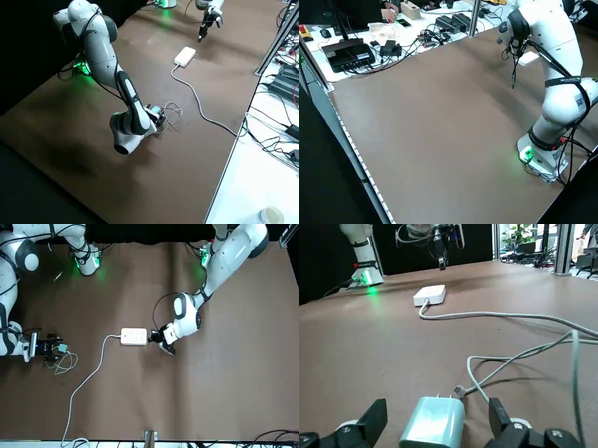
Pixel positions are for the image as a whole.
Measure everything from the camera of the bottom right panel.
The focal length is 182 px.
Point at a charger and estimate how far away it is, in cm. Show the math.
Location: (435, 422)
Endpoints: (408, 422), (464, 422)
Apparent size = 464 − 408 = 56 px
Actual size ≈ 4.4 cm
Depth = focal length × actual size / apparent size = 182 × 4.4 / 56 = 14.3 cm
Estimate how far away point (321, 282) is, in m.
1.003
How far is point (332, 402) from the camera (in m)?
0.208
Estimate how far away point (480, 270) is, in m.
1.173
